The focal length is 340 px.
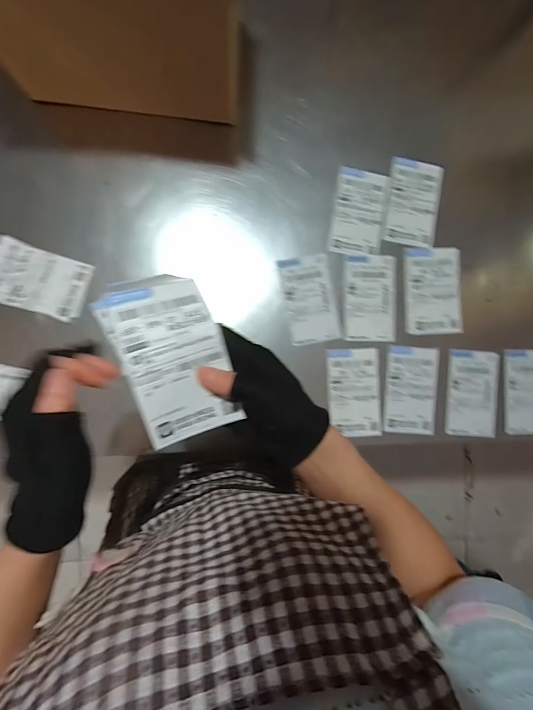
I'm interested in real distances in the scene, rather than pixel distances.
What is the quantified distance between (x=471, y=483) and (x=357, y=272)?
49.90 inches

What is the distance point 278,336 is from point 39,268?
0.349 m

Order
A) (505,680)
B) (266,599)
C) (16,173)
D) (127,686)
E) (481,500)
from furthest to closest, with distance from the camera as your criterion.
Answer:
(481,500) → (16,173) → (505,680) → (266,599) → (127,686)

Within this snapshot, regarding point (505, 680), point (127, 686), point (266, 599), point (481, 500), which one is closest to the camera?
point (127, 686)

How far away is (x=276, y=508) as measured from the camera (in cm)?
27.1

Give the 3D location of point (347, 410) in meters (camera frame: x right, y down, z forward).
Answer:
(0.122, 0.084, 0.517)

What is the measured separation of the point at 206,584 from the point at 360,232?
487 millimetres

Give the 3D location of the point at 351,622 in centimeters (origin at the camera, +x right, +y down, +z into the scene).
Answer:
(4.4, 13.8, 17.6)

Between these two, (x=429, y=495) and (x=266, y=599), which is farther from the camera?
(x=429, y=495)

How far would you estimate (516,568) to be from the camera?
1.294 m

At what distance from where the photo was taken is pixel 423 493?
138.6cm

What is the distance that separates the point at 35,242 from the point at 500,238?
37.56 inches

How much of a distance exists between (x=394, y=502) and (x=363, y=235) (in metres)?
0.379

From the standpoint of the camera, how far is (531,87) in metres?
0.632

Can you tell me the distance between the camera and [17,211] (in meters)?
0.505

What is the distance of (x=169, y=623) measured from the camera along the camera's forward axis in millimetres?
178

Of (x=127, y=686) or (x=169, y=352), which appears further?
(x=169, y=352)

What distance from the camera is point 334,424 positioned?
0.514 metres

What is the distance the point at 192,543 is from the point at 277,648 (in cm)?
10.2

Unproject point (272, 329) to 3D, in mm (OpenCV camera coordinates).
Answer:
(10, -39, 527)

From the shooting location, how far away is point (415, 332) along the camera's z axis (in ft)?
1.722

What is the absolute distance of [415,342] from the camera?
52.8 cm

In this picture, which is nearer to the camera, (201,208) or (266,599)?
(266,599)
